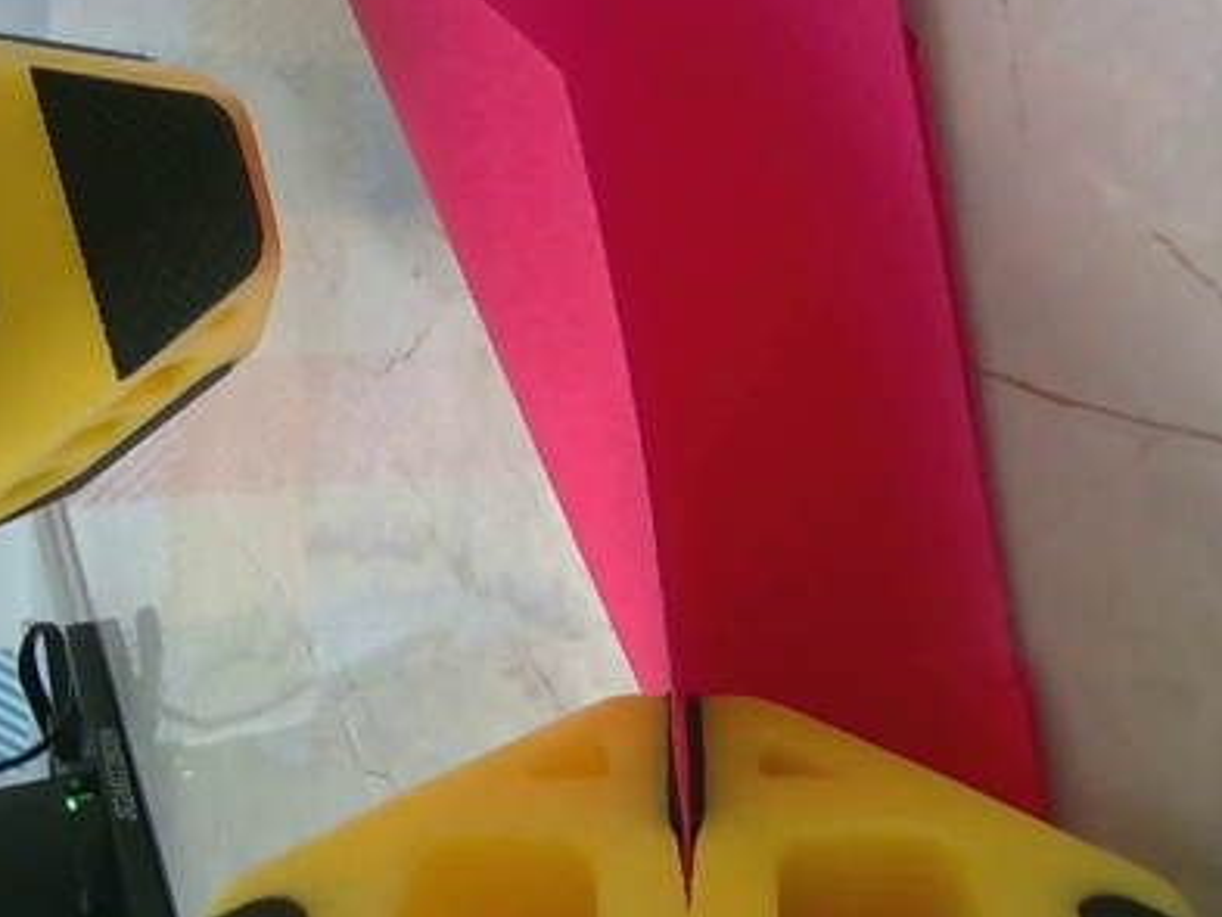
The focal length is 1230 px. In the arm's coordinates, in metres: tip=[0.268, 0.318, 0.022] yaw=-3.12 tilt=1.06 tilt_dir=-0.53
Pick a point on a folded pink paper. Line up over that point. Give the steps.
Folded pink paper: at (747, 334)
Where the gripper would land: (816, 732)
Offset right in the picture ≈ 0.000 m
Offset up in the picture ≈ 0.032 m
Picture right, in the arm's axes = (cos(yaw), sin(yaw)) = (cos(-3.12), sin(-3.12)) = (-1.000, -0.022)
Picture up, in the arm's axes = (-sin(yaw), cos(yaw)) = (0.022, -1.000)
Move = offset right · picture right + offset up · picture up = 0.000 · (-1.000, -0.022) + 0.032 · (0.022, -1.000) = (0.001, -0.032) m
Goal = tip + move = (0.268, 0.318) + (0.001, -0.032) = (0.269, 0.286) m
Distance to move = √(0.001² + (-0.032)²) = 0.032 m
Already lined up (within 0.02 m)? 0.032 ≥ 0.02, so no
